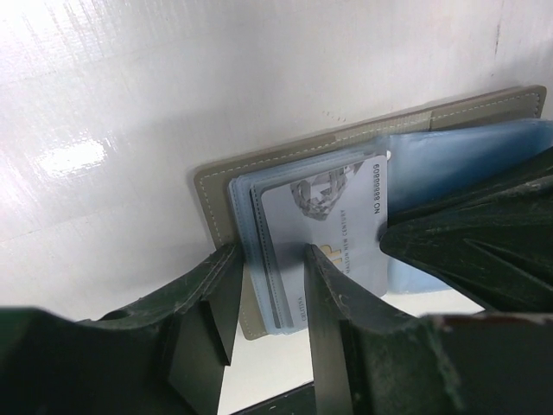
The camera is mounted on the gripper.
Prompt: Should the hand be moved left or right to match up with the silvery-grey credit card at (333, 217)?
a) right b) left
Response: a

